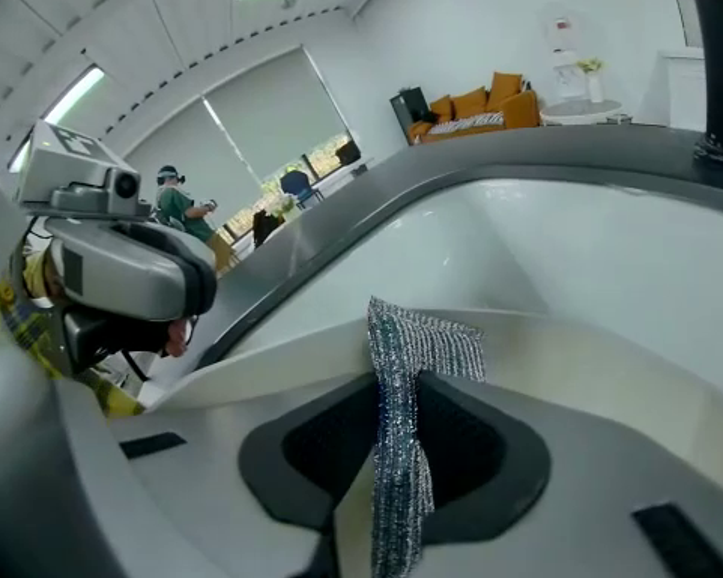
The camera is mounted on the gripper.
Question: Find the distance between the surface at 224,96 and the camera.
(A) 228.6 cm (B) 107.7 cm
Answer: (A)

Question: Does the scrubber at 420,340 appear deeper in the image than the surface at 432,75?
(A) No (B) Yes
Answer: (A)

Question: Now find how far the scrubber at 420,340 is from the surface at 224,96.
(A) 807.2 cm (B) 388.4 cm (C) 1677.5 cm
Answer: (B)

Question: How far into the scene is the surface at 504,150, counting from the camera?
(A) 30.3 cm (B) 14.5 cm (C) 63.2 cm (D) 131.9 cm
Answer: (B)

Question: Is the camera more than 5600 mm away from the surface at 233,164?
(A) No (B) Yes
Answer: (A)

